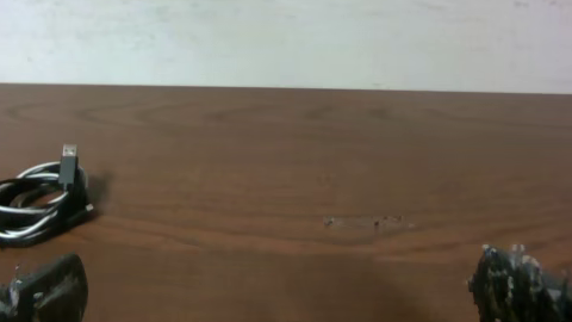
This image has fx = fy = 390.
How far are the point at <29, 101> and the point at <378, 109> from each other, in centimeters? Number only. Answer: 52.4
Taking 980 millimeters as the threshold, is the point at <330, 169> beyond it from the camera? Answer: nope
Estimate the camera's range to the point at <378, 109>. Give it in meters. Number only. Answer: 0.547
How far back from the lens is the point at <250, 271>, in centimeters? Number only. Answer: 30.8
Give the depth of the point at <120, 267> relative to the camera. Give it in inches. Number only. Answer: 12.2
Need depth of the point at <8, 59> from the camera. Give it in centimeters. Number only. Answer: 61.2
